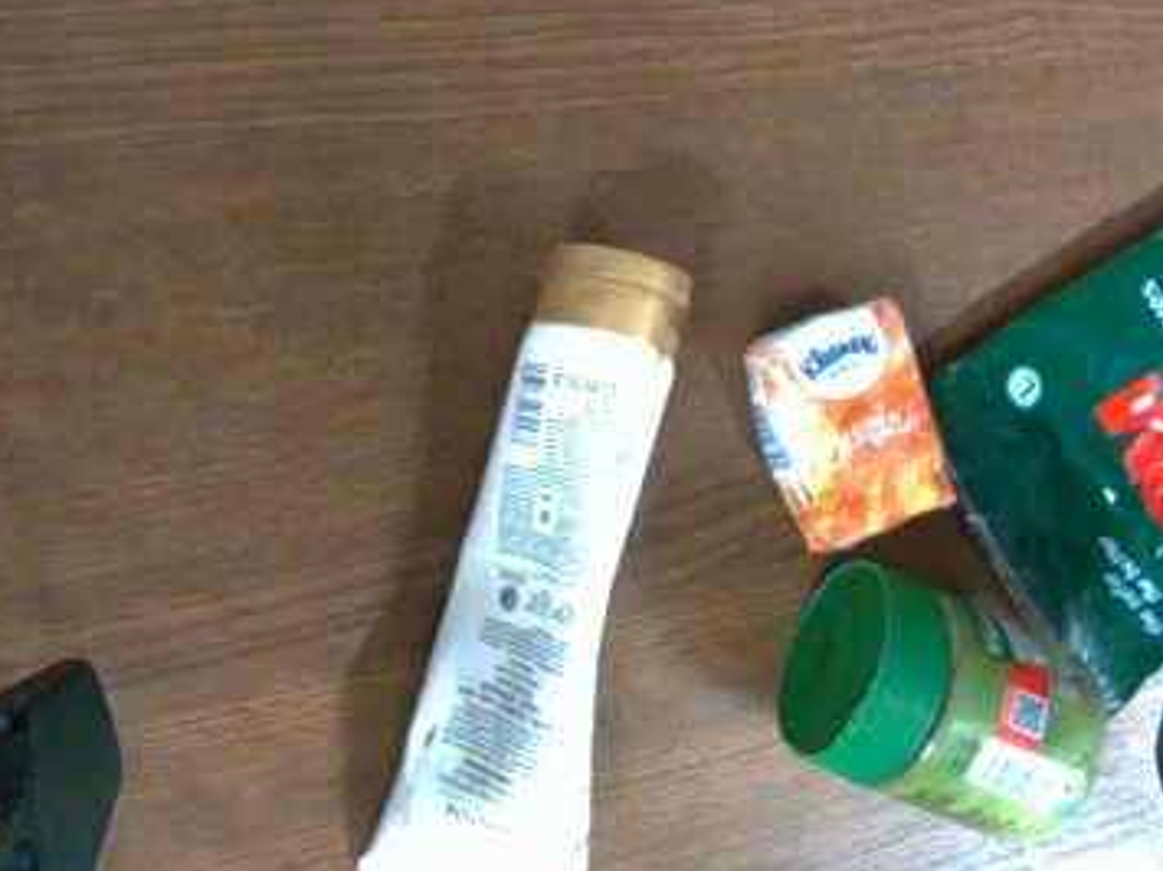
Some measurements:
compared to the tan cap at (610,289), the orange packet is more to the right in this shot.
To get the tan cap at (610,289) to the position of the green ribbed cap at (863,682), move it in camera terms 0.075 m to the right, 0.117 m down and 0.007 m back.
Vertical direction of the green ribbed cap at (863,682) from the orange packet in the frame: down
